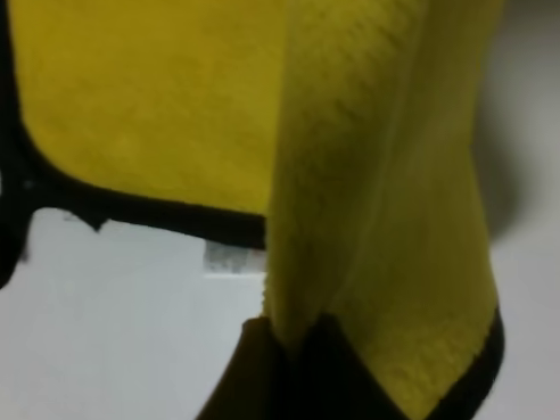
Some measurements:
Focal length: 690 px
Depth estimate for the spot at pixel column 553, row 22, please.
20.0 centimeters

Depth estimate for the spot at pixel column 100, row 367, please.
26.5 centimeters

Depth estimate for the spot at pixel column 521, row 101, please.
20.6 centimeters

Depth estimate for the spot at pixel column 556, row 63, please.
20.2 centimeters

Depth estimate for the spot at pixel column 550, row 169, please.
20.7 centimeters

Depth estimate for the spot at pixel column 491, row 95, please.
20.8 centimeters

